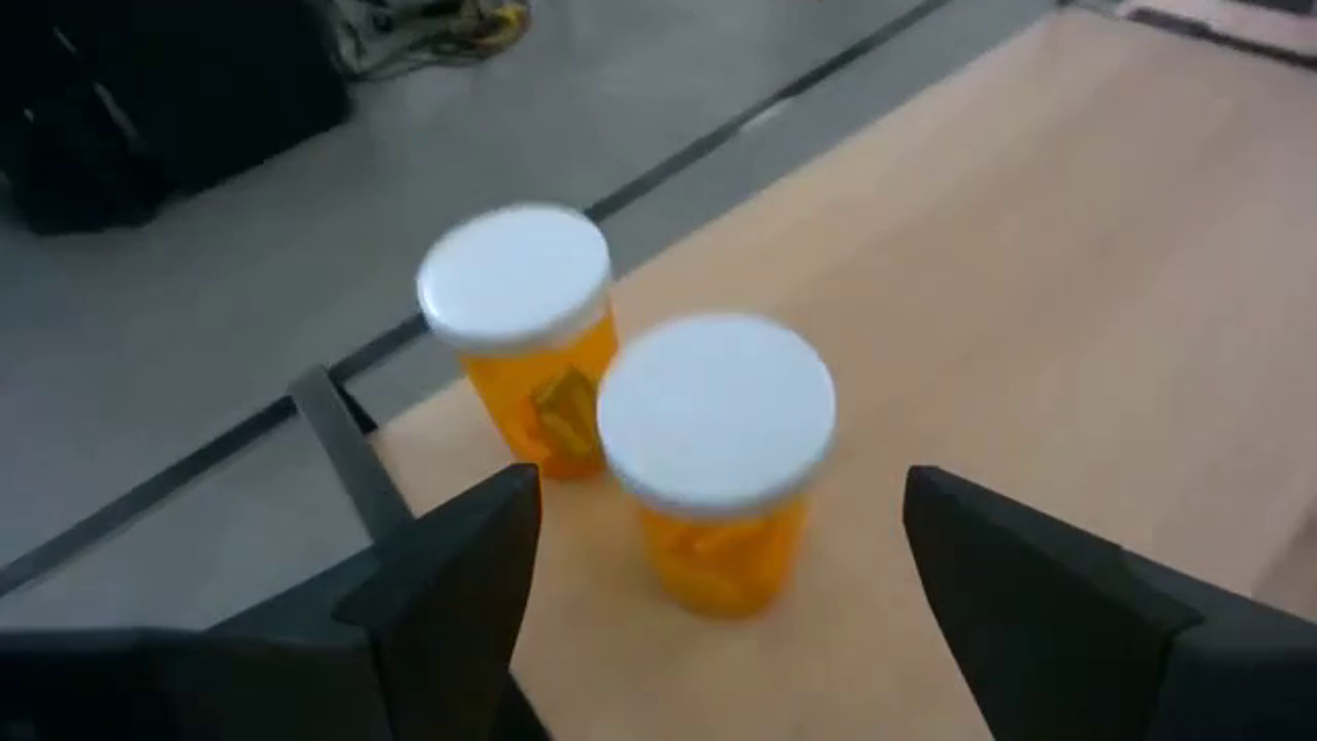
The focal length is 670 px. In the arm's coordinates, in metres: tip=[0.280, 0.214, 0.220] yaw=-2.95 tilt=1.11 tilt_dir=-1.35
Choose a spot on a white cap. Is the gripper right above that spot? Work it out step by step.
White cap: pixel (715, 392)
Going straight down, the gripper lands at: (726, 512)
Gap right in the picture ≈ 0.000 m
Gap up in the picture ≈ 0.025 m
Picture right, in the arm's axes = (cos(yaw), sin(yaw)) = (cos(-2.95), sin(-2.95)) = (-0.982, -0.190)
Picture up, in the arm's axes = (-sin(yaw), cos(yaw)) = (0.190, -0.982)
Move = gap right · picture right + gap up · picture up = 0.000 · (-0.982, -0.190) + 0.025 · (0.190, -0.982) = (0.005, -0.025) m
New position = tip + move = (0.280, 0.214) + (0.005, -0.025) = (0.285, 0.189) m
Length of the move = √(0.005² + (-0.025)²) = 0.025 m
Lined up (within 0.02 m)? 0.025 ≥ 0.02, so no
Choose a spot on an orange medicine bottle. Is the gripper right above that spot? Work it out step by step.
Orange medicine bottle: pixel (515, 268)
Going straight down, the gripper lands at: (726, 512)
Gap right in the picture ≈ -0.044 m
Gap up in the picture ≈ 0.062 m
Picture right, in the arm's axes = (cos(yaw), sin(yaw)) = (cos(-2.95), sin(-2.95)) = (-0.982, -0.190)
Picture up, in the arm's axes = (-sin(yaw), cos(yaw)) = (0.190, -0.982)
Move = gap right · picture right + gap up · picture up = -0.044 · (-0.982, -0.190) + 0.062 · (0.190, -0.982) = (0.055, -0.053) m
New position = tip + move = (0.280, 0.214) + (0.055, -0.053) = (0.335, 0.161) m
Length of the move = √(0.055² + (-0.053)²) = 0.076 m
Lined up (within 0.02 m)? 0.076 ≥ 0.02, so no
